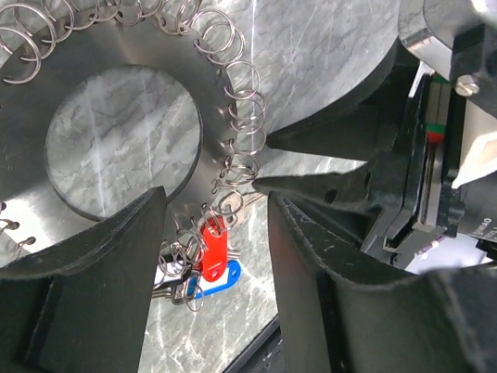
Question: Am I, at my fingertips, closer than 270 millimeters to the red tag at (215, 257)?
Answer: yes

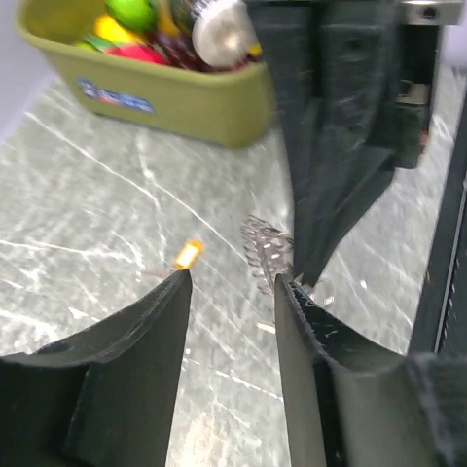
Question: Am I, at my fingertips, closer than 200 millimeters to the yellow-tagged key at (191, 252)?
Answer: no

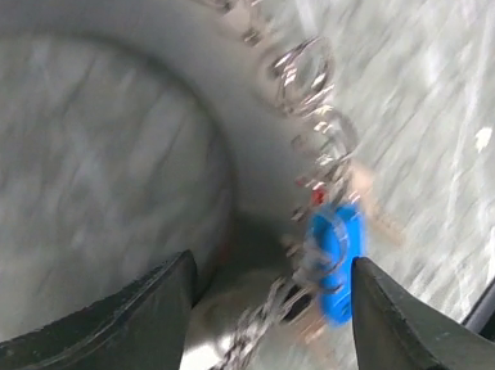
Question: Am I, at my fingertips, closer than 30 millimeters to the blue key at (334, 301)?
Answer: no

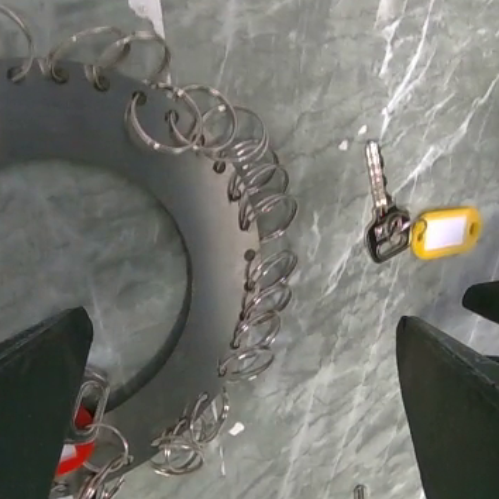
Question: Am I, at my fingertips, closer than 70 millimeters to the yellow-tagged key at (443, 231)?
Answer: no

